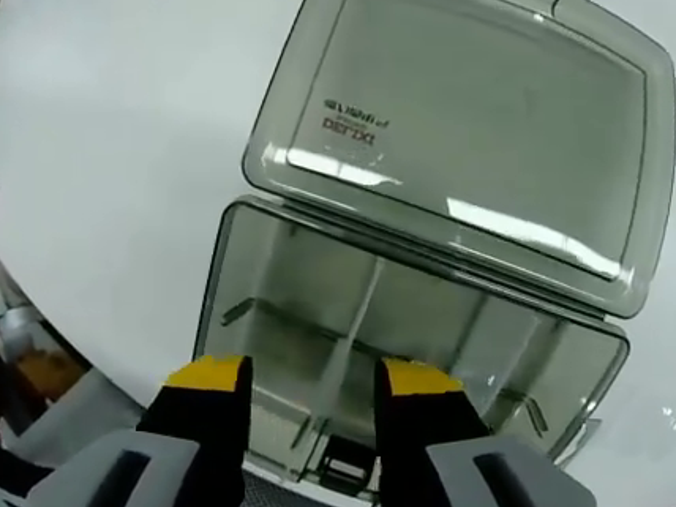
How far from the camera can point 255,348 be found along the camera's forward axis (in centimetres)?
17.2

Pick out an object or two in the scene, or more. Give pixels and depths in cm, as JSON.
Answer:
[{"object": "lid", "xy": [471, 108], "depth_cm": 10.3}]

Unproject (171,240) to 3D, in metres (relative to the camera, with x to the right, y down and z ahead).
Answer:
(-0.094, -0.005, 0.172)

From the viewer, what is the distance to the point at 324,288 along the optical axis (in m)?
0.155

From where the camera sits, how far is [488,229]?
0.108m

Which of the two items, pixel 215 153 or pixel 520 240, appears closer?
pixel 520 240

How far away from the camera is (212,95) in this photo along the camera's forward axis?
5.91 inches

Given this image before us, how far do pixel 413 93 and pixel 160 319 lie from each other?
0.616 feet

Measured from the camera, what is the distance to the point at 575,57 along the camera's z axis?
8.9 centimetres

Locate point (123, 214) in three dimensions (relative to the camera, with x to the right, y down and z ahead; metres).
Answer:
(-0.134, -0.021, 0.179)

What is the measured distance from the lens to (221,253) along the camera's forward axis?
114 millimetres

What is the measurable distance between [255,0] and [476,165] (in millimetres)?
139

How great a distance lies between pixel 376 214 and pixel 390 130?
0.030 m

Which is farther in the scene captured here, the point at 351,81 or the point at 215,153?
the point at 215,153

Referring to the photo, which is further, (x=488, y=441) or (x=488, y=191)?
(x=488, y=191)

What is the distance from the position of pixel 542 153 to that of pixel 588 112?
29 millimetres

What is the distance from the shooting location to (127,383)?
8.34 inches

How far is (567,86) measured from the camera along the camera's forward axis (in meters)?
0.093
